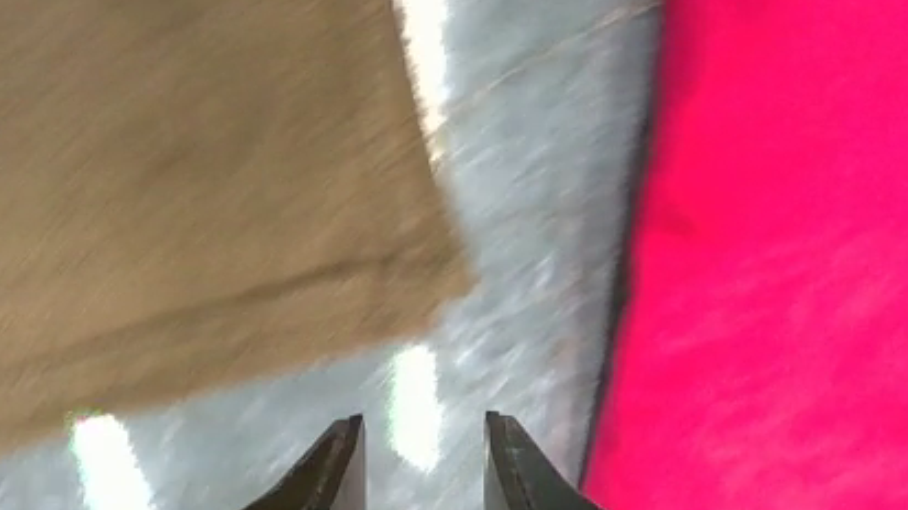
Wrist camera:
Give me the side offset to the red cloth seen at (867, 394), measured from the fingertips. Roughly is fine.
Roughly 129 mm right for the red cloth.
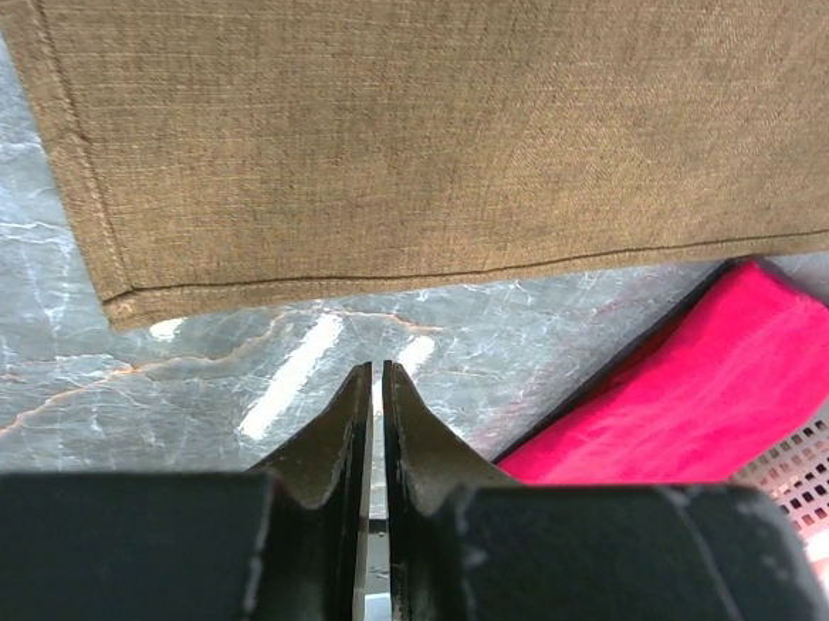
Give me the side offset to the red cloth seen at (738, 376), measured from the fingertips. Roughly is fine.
Roughly 214 mm right for the red cloth.
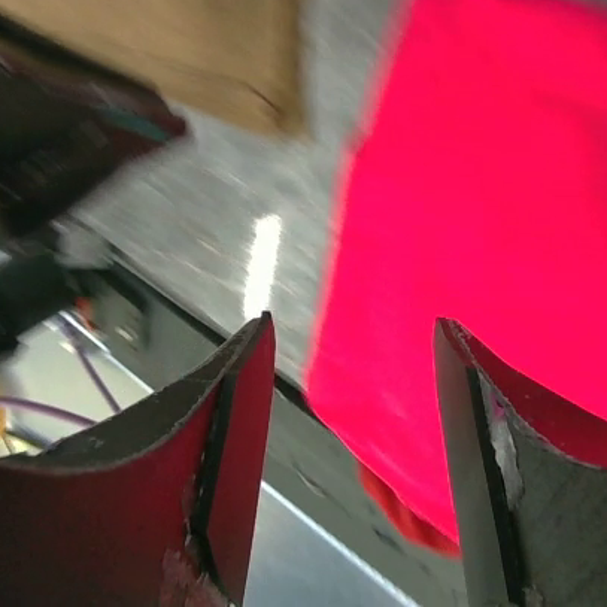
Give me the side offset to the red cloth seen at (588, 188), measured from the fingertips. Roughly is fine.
Roughly 81 mm right for the red cloth seen at (588, 188).
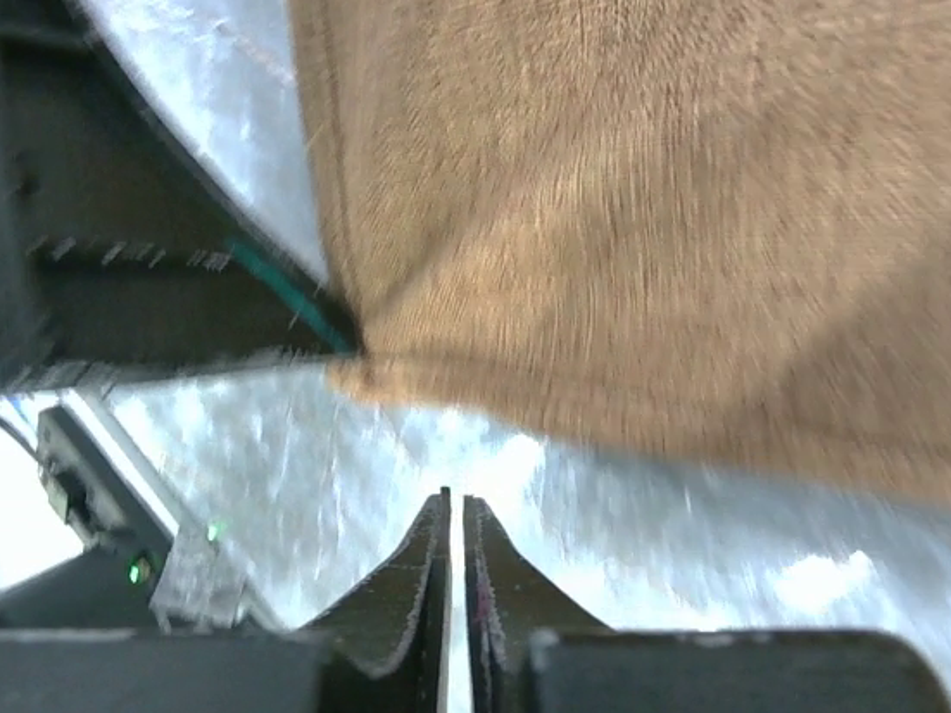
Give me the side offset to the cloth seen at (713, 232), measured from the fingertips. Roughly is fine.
Roughly 45 mm right for the cloth seen at (713, 232).
